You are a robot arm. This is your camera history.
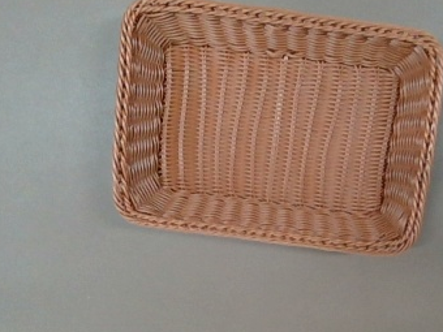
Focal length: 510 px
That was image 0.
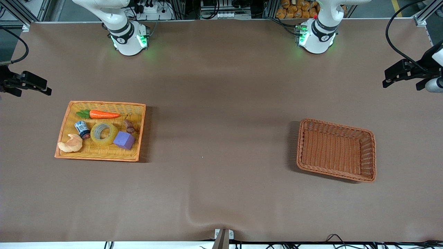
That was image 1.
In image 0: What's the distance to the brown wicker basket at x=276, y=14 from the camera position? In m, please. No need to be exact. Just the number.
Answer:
0.53
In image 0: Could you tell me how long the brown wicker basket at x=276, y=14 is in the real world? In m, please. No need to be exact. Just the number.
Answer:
0.35
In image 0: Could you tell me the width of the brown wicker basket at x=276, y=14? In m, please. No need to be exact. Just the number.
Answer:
0.25
